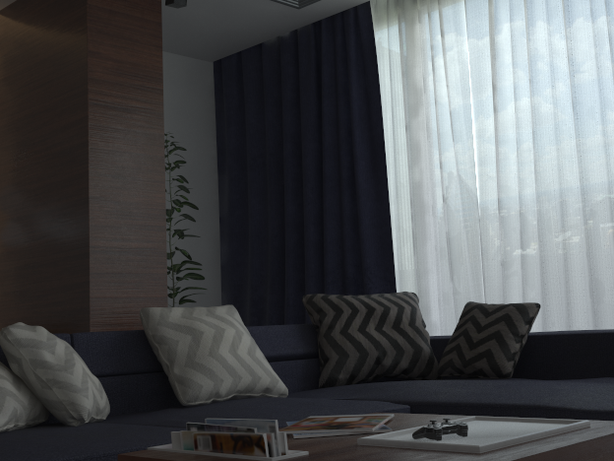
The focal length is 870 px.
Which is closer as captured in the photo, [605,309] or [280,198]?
[605,309]

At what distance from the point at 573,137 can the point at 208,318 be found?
2.15 metres

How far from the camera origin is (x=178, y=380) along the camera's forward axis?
10.6ft

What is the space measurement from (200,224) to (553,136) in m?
2.71

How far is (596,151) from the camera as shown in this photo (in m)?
4.28

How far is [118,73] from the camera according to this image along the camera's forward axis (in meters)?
4.63

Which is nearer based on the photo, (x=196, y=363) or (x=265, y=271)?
(x=196, y=363)

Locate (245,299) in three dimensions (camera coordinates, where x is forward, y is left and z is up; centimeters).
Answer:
(610, 42, -48)

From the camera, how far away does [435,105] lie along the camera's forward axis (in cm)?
495

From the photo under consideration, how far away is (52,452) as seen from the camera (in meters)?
2.22

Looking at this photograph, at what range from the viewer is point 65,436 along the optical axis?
8.01 ft

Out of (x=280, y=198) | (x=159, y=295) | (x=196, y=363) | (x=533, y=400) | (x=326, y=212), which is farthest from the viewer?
(x=280, y=198)

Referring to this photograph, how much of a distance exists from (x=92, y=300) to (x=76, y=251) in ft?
0.93

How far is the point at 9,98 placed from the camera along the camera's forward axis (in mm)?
5138

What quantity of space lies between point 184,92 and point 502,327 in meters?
3.34

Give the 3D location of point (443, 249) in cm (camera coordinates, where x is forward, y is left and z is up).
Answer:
(494, -78, -11)

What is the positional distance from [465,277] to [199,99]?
99.5 inches

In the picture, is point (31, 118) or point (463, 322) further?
point (31, 118)

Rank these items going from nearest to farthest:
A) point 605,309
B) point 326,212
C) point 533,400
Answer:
point 533,400
point 605,309
point 326,212

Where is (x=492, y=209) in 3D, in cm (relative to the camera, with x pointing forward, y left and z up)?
(472, -102, 12)

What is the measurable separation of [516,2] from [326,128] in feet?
4.80

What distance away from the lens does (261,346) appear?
386 cm

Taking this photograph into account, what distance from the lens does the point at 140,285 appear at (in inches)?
180
